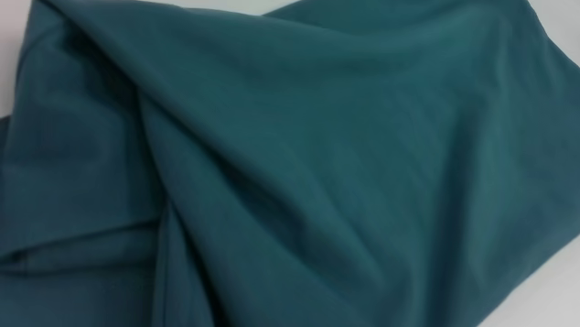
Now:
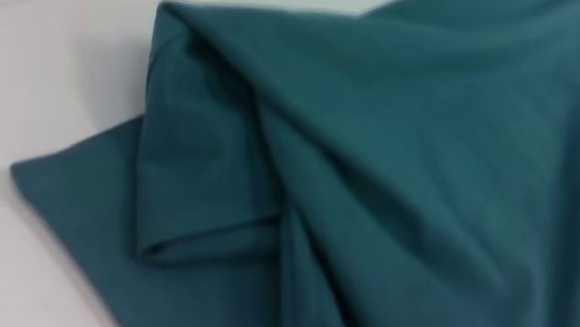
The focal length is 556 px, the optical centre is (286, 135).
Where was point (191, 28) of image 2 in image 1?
[68, 21]
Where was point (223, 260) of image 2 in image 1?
[94, 268]
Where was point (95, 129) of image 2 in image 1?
out of view
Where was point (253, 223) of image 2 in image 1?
[130, 228]
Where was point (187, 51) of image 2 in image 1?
[64, 46]
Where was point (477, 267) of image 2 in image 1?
[360, 267]
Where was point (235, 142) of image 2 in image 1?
[114, 143]
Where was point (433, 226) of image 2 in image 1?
[318, 227]
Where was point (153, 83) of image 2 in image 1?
[22, 79]
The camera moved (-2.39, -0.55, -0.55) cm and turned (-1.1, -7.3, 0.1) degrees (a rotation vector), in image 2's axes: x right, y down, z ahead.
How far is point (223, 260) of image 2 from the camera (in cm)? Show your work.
In image 1: (94, 268)
Lens distortion: small
Without the rotation = (94, 268) rotated by (1.1, 7.3, -0.1) degrees = (171, 253)
Parallax in x = 171 - 223 = -52 px
Pixels from centre = 171 - 286 = -115 px
Depth = (focal length * move right - pixels from centre * move ahead) / parallax = (556 * (-2.39) - (-115) * (-0.55)) / (-52) = (-1328.84 - 63.25) / (-52) = -1392.09 / (-52) = 26.8 cm
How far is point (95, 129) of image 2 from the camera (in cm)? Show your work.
In image 1: out of view, so can't triangulate
Estimated depth ~ 30.5 cm
